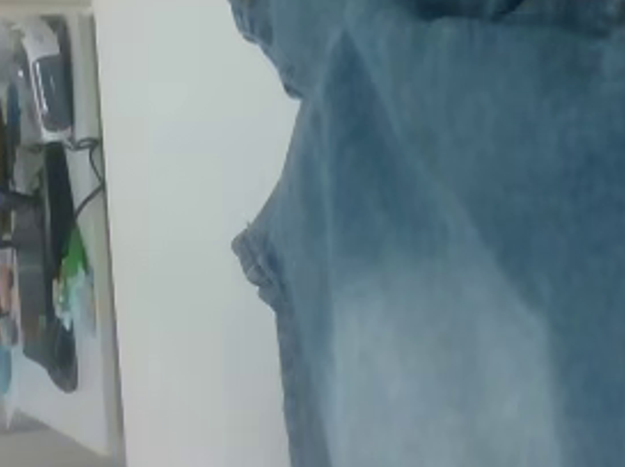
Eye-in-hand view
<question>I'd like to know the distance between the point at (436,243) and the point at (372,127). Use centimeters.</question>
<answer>4.5 cm or so.</answer>
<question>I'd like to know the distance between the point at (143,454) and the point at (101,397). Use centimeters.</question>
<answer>87.8 cm or so.</answer>
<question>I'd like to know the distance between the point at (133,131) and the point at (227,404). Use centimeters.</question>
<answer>23.6 cm or so.</answer>
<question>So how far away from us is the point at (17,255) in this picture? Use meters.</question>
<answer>About 2.288 m.</answer>
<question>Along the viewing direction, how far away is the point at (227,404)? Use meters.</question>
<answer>That's 0.658 m.</answer>
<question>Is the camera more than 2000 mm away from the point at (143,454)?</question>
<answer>no</answer>
